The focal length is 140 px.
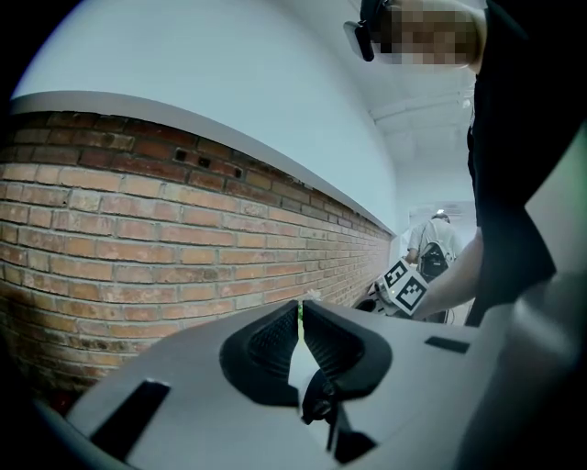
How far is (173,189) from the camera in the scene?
310 millimetres

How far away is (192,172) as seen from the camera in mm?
342

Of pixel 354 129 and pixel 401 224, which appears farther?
pixel 401 224

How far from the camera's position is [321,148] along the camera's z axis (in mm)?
553

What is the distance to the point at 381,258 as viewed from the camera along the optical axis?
1.983 metres

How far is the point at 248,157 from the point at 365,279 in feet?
5.295

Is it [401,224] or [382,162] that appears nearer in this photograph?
[382,162]

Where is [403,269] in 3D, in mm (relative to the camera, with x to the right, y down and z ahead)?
(208, 68, 223)

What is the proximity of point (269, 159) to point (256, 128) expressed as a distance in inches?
4.74

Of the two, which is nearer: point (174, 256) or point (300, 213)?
point (174, 256)

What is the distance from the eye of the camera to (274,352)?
0.072 m

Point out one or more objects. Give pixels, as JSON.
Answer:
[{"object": "brick wall", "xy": [138, 229]}]

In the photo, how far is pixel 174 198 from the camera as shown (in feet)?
1.031

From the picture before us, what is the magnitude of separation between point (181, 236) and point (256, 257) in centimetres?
26.7

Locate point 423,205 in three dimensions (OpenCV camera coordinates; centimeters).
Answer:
(271.3, -62.0, 228.3)

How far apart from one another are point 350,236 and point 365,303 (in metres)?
0.883

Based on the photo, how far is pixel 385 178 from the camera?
159.5 centimetres

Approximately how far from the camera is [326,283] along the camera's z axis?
2.823 ft
